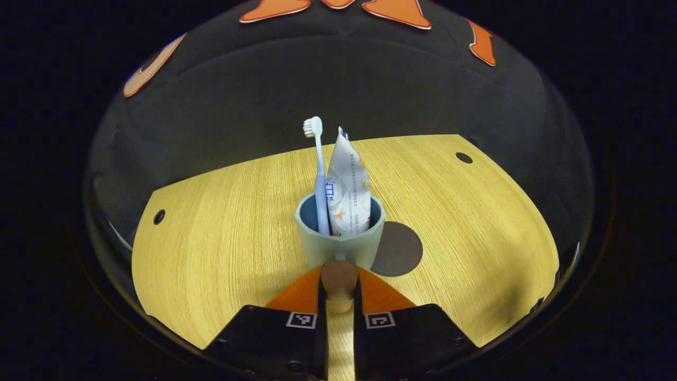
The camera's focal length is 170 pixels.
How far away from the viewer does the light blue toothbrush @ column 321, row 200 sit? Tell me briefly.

0.149 meters from the camera.

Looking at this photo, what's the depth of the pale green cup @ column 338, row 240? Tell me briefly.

0.123 meters, roughly.

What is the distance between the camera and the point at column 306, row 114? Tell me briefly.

The point at column 306, row 114 sits about 0.321 meters away.

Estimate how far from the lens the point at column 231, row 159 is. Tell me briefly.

0.363 meters.

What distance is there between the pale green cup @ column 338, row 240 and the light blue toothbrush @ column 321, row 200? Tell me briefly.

My estimate is 0.045 meters.

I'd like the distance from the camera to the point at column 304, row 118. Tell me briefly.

Roughly 0.330 meters.

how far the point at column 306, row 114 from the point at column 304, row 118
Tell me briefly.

Looks like 0.013 meters.

